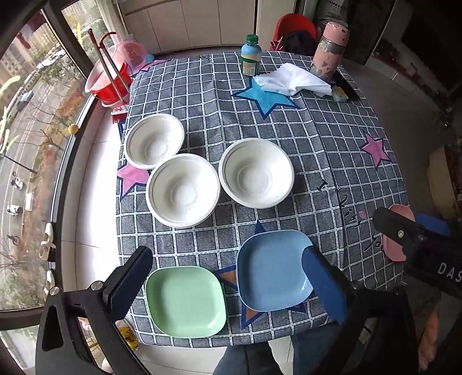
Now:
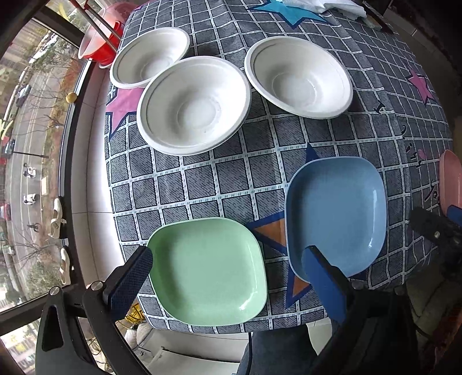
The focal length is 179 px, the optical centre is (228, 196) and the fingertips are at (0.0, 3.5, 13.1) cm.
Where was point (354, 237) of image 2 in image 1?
[290, 282]
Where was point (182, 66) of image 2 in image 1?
[177, 160]
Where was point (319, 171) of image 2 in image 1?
[262, 240]
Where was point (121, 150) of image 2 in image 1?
[130, 211]
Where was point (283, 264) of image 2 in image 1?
[238, 298]
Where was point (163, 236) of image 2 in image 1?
[158, 275]
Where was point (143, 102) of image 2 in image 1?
[150, 184]
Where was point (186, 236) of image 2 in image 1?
[174, 277]
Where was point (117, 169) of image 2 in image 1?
[127, 225]
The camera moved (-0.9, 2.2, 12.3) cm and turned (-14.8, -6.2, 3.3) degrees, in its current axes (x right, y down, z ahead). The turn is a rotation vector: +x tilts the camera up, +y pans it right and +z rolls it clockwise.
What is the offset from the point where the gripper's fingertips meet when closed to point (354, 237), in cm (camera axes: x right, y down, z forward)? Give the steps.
In image 1: (290, 282)
Lens distortion: too large to triangulate
Estimated depth: about 18.7 cm
Right of the camera: about 16.7 cm
Down from the camera: about 5.4 cm
Offset = (right, down, depth) - fingertips = (16.7, 5.4, 18.7) - (0.0, 3.5, 13.1) = (16.7, 1.9, 5.6) cm
Would closing now pinch that exact spot? no
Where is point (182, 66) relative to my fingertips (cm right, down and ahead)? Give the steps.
In image 1: (177, 160)
Lens distortion: too large to triangulate
Estimated depth: about 17.9 cm
Right of the camera: about -5.9 cm
Down from the camera: about -16.8 cm
Offset = (right, down, depth) - fingertips = (-5.9, -16.8, 17.9) - (0.0, 3.5, 13.1) = (-5.9, -20.3, 4.8) cm
Would closing now pinch that exact spot? no
